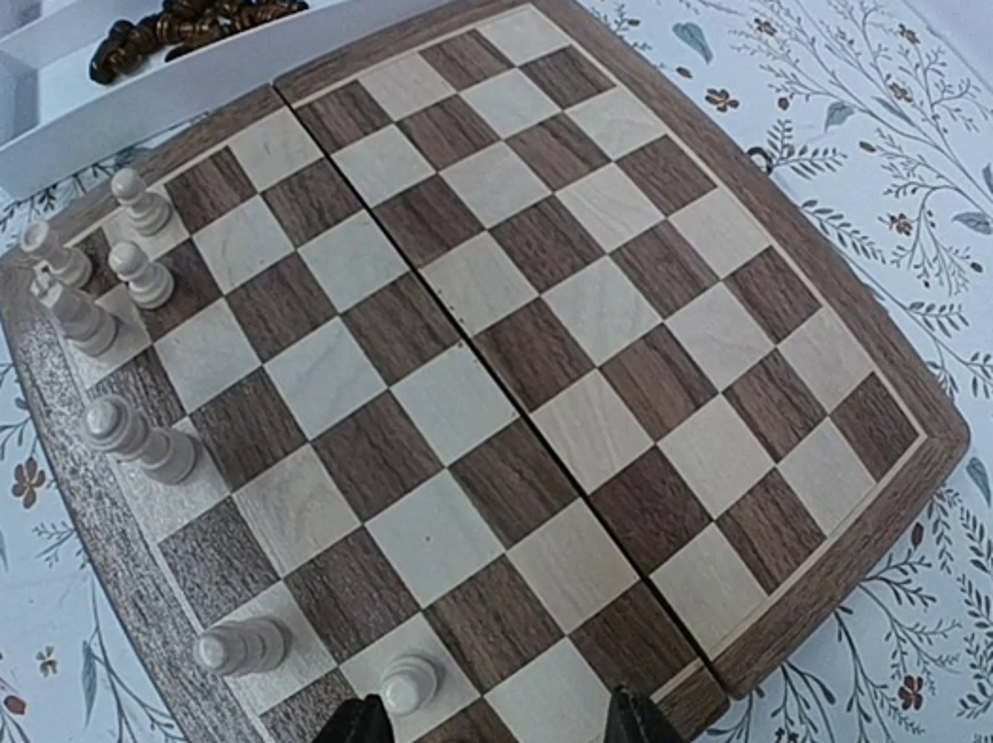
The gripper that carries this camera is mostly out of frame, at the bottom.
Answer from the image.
does the white two-compartment tray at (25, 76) fall within 70 cm of gripper tips
Answer yes or no. yes
How far must the arm move sideways so the gripper is aligned with the board at (547, 409)? In centimetres, please. Roughly is fine. right: 2 cm
Given the gripper's current pointing direction, how far ahead of the fingertips is the board at (547, 409)? In centimetres, please. Roughly is fine. 12 cm
